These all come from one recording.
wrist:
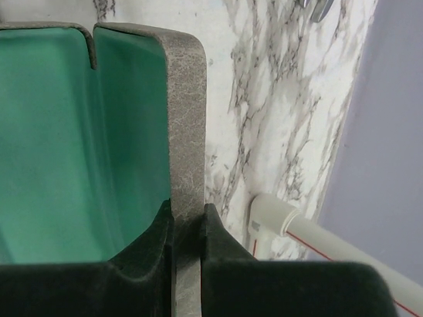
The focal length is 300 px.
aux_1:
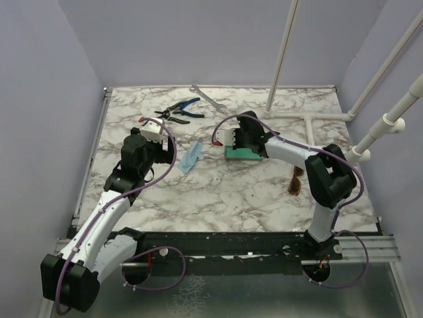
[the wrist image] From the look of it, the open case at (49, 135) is 14.6 cm from the camera.
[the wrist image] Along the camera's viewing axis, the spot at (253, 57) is 24.1 cm out.
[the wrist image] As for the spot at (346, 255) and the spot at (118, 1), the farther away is the spot at (346, 255).
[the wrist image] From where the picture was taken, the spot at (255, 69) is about 24.9 cm away.
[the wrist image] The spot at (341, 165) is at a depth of 47.3 cm.
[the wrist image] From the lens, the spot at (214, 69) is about 21.6 cm away.
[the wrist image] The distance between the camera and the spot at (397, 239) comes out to 44.9 cm.
